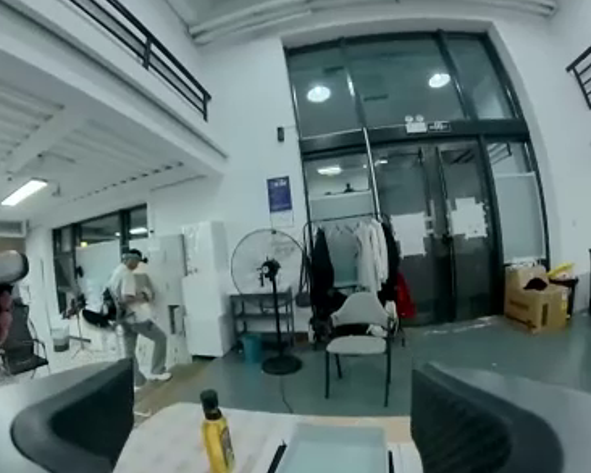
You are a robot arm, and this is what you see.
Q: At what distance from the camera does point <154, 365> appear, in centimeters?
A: 244.7 cm.
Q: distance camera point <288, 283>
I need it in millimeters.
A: 3141 mm.
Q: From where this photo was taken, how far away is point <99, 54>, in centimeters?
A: 115.8 cm.
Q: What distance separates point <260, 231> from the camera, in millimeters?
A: 3209 mm.
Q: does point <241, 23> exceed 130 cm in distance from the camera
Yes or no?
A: Yes.
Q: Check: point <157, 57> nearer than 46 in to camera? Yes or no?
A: No.
